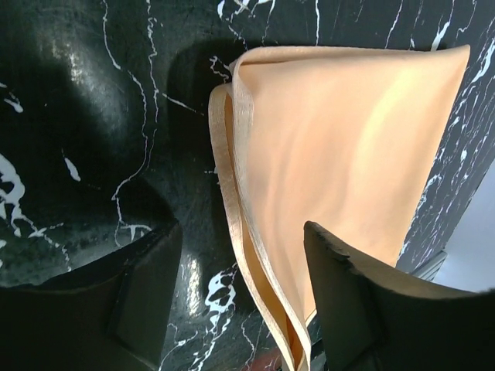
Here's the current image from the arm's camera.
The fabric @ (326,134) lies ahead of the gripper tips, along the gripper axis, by 2.5 inches.
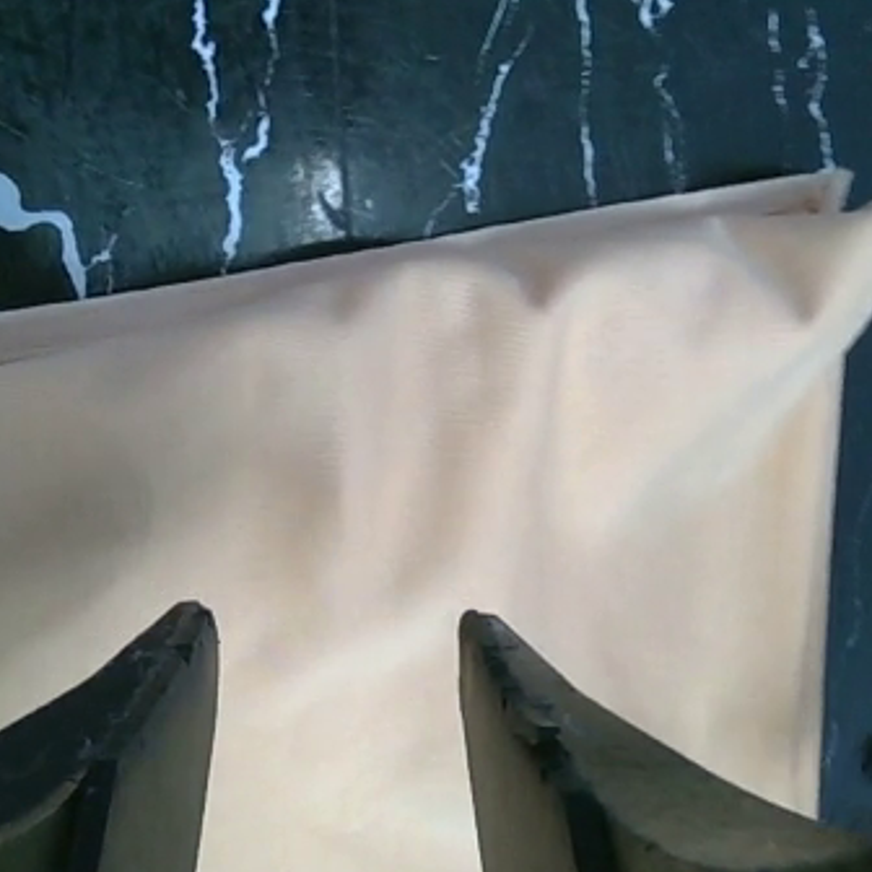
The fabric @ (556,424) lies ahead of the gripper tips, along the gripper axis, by 2.8 inches.
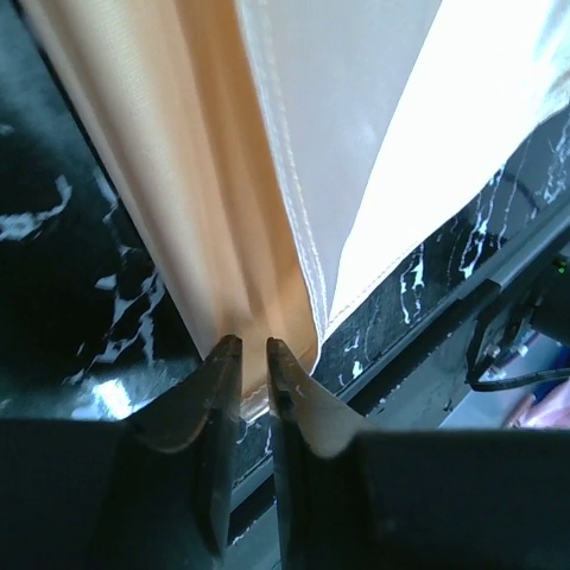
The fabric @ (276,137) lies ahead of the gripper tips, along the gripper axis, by 1.3 inches.
